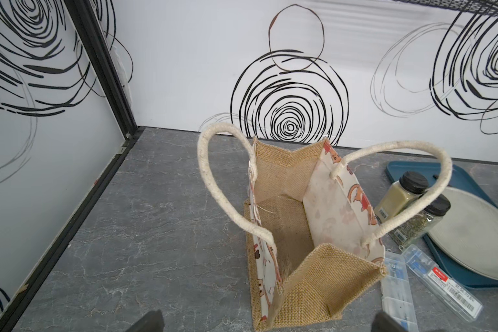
Operator: How far away from the fingertips is the canvas bag @ 308,215? A rough figure will do.
Robot: 319 mm.
